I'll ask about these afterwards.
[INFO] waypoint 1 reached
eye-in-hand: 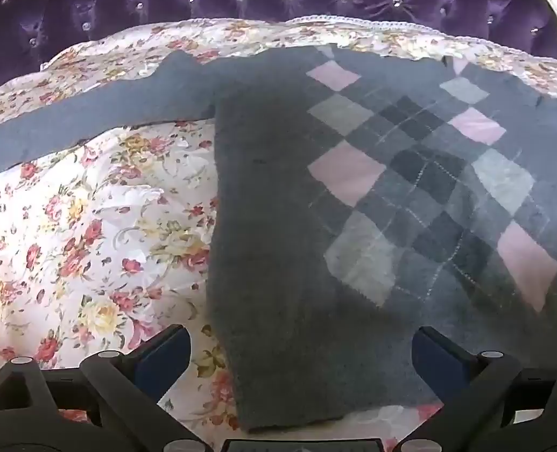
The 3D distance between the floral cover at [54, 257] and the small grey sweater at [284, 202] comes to 19.8 cm.
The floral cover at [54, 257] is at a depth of 29.9 cm.
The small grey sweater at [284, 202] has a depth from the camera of 29.2 cm.
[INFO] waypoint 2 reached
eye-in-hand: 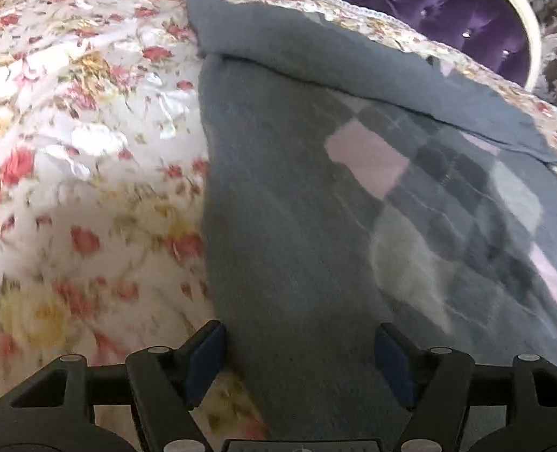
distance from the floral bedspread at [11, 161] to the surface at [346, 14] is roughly 48.2 cm
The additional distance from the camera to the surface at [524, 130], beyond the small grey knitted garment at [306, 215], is 20.2 cm.
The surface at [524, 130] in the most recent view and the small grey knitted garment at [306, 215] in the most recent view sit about 35.9 cm from each other.
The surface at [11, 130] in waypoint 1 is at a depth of 38.7 cm.
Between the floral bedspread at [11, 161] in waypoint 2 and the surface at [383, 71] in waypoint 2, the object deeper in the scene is the surface at [383, 71] in waypoint 2.
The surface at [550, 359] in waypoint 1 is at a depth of 18.5 cm.
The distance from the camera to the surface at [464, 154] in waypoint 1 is 32.8 cm.
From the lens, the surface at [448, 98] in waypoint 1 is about 41.0 cm away.
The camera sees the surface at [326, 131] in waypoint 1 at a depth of 35.6 cm.
